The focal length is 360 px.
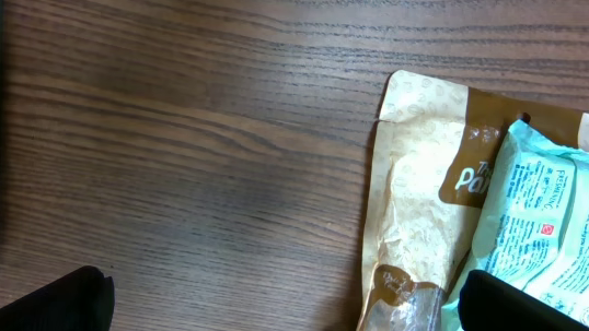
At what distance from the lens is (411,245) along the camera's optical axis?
19.4cm

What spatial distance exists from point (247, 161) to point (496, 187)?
0.130 metres

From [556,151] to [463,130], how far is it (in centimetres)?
5.1

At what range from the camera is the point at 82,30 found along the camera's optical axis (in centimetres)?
16.7

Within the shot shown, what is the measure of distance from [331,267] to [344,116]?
0.093 meters

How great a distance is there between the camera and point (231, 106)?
0.185m

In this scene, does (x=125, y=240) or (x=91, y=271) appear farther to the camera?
(x=125, y=240)

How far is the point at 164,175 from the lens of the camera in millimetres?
193

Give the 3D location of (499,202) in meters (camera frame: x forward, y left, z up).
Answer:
(0.183, -0.103, -0.019)

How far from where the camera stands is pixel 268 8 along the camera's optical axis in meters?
0.172

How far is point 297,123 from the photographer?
0.191 m

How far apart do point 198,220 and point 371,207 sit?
0.328 ft

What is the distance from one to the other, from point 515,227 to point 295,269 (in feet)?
0.393

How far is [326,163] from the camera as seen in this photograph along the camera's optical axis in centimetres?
19.9

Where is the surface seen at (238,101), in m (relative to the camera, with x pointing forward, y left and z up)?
(0.184, 0.030, 0.034)

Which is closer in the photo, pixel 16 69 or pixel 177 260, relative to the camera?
pixel 16 69

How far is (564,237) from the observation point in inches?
7.12

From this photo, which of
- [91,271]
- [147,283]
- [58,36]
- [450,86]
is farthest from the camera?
[147,283]

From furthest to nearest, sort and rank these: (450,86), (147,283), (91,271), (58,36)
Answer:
(147,283) > (450,86) > (58,36) > (91,271)

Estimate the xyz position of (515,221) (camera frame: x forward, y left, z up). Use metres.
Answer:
(0.181, -0.109, -0.028)

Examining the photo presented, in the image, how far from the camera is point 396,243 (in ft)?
0.638

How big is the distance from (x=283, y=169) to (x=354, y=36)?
0.079 m

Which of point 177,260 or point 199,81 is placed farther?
point 177,260
